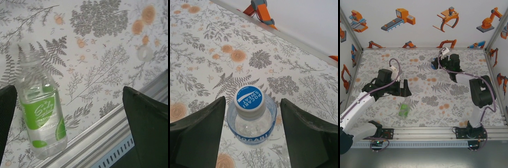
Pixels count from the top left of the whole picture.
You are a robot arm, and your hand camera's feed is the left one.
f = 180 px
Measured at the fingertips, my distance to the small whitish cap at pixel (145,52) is 30.6 cm.
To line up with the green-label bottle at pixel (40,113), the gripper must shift left.
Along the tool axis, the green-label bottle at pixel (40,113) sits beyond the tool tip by 2.5 cm.
